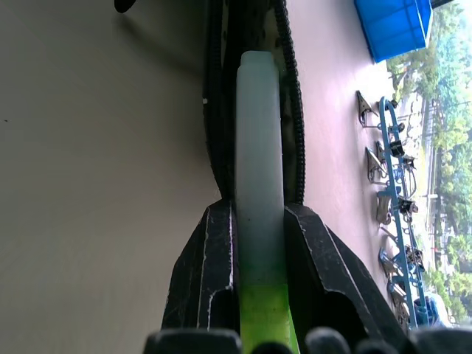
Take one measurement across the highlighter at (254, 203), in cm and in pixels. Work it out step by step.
Actual size ~ 1.4 cm
Endpoints: (236, 205), (283, 201)
Size in pixels = sqrt((283 - 236)**2 + (205 - 201)**2) = 47 px
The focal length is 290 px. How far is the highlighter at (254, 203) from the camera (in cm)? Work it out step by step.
Depth = focal length * actual size / size in pixels = 290 * 1.4 / 47 = 8.6 cm
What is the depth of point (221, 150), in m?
0.105
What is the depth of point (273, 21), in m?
0.101
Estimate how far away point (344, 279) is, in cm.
6.0
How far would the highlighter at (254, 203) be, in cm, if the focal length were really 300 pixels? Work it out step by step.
Depth = focal length * actual size / size in pixels = 300 * 1.4 / 47 = 8.9 cm
